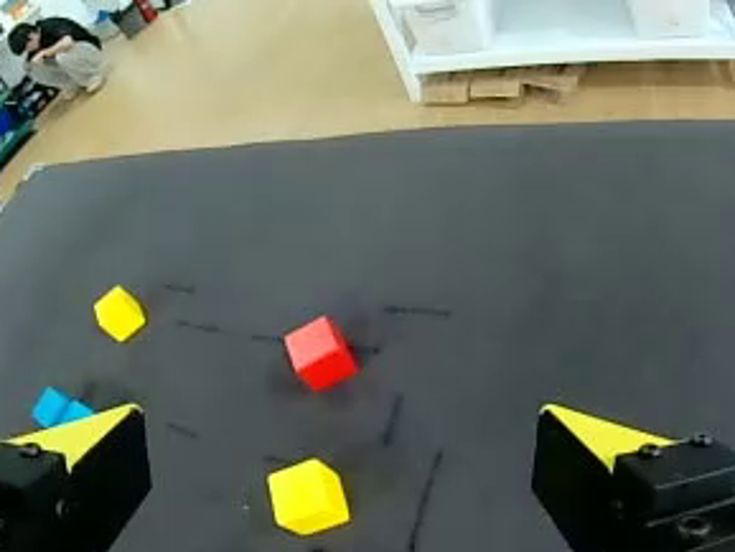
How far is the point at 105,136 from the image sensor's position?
276.1 centimetres

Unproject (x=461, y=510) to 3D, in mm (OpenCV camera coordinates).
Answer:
(48, 122, 258)

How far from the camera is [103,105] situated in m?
3.13

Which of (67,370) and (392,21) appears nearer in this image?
(67,370)

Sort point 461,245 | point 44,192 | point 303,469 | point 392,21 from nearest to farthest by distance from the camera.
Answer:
point 303,469 → point 461,245 → point 44,192 → point 392,21

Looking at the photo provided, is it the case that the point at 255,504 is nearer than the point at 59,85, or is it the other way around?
the point at 255,504

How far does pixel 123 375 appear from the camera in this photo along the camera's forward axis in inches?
16.22

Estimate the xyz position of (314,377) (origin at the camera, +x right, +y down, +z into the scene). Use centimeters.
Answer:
(-3.2, 6.3, 32.6)

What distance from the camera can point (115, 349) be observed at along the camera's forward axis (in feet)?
1.42

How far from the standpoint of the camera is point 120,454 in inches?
3.92

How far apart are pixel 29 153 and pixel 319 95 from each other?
250.1 centimetres

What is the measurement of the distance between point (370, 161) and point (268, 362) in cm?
19.7

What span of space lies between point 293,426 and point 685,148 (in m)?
0.33

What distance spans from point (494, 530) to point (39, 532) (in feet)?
0.75

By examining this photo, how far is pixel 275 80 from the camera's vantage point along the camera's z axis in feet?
7.59

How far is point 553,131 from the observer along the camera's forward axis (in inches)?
15.61

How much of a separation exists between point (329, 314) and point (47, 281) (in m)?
0.40

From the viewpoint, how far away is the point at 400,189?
16.65 inches

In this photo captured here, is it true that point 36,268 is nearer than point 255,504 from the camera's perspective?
No

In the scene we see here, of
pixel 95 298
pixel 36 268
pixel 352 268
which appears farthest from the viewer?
pixel 36 268

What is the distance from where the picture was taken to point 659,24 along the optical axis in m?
1.24

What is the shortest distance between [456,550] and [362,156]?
333mm

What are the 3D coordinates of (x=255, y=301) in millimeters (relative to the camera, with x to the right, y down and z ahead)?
(-85, 20, 407)
